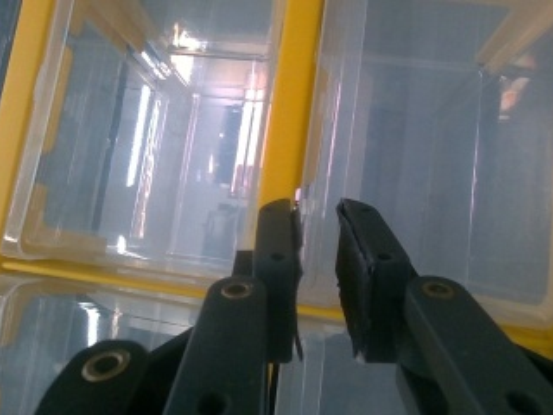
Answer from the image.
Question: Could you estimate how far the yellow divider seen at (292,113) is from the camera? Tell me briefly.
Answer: Looks like 0.099 meters.

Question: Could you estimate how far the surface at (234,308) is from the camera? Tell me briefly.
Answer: Looks like 0.064 meters.

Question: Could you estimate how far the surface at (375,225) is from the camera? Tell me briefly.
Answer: Looks like 0.087 meters.

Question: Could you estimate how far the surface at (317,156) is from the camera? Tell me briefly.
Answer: Looks like 0.100 meters.

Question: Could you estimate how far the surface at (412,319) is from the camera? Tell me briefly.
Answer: Looks like 0.066 meters.

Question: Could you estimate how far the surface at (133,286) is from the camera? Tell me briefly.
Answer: Looks like 0.099 meters.

